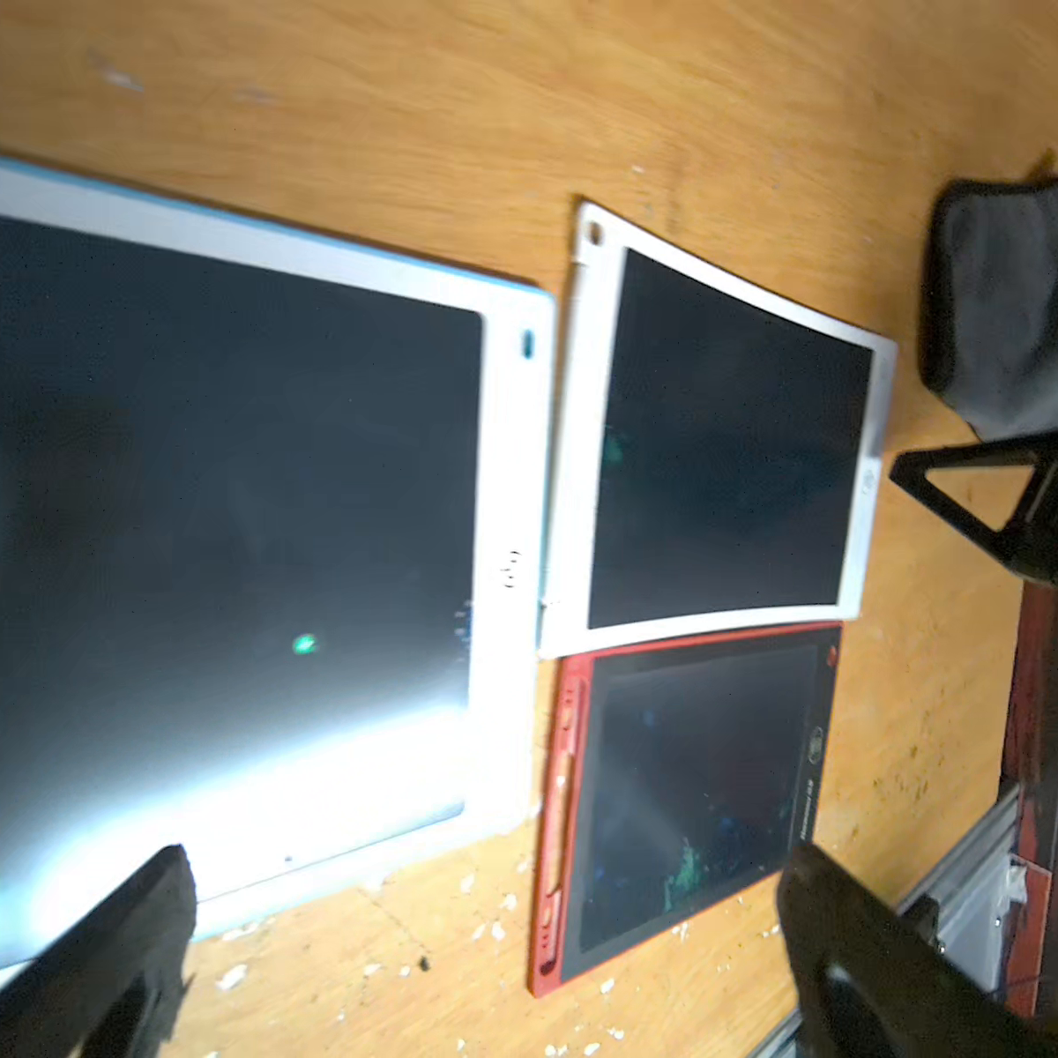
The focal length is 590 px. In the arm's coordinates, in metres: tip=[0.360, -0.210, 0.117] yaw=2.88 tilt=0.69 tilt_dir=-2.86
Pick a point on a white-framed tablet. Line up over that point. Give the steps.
White-framed tablet: at (727, 394)
Spot straight below the gripper: (278, 674)
Error right in the image ≈ 0.209 m
Error up in the image ≈ 0.085 m
Image right, in the arm's axes = (cos(yaw), sin(yaw)) = (cos(2.88), sin(2.88)) = (-0.966, 0.259)
Image up, in the arm's axes = (-sin(yaw), cos(yaw)) = (-0.259, -0.966)
Move = error right × image right + error up × image up = 0.209 × (-0.966, 0.259) + 0.085 × (-0.259, -0.966) = (-0.224, -0.028) m
Goal = tip + move = (0.360, -0.210) + (-0.224, -0.028) = (0.136, -0.238) m
Length of the move = √((-0.224)² + (-0.028)²) = 0.226 m
Lined up before moving (within 0.02 m)? 0.226 ≥ 0.02, so no
